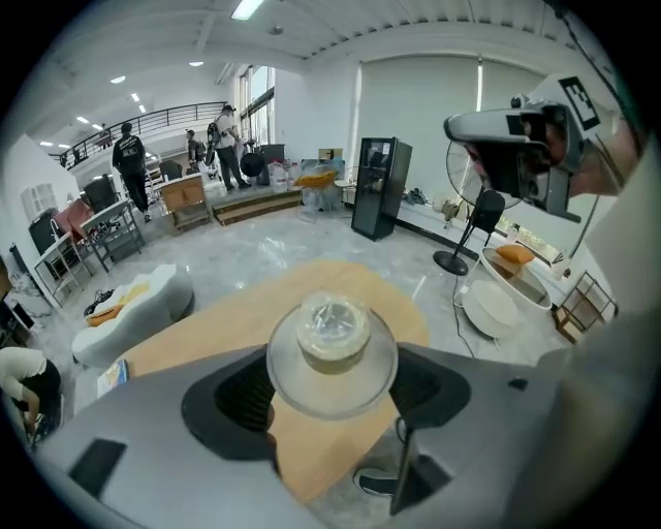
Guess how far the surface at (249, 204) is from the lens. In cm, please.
About 242.7 cm.
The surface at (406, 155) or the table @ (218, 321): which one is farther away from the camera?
Looks like the surface at (406, 155).
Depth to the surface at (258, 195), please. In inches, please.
101.4 in.
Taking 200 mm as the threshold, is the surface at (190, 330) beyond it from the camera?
Yep
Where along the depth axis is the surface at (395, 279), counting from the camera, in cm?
Its depth is about 127.4 cm.
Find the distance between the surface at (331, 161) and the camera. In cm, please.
Its depth is about 219.9 cm.
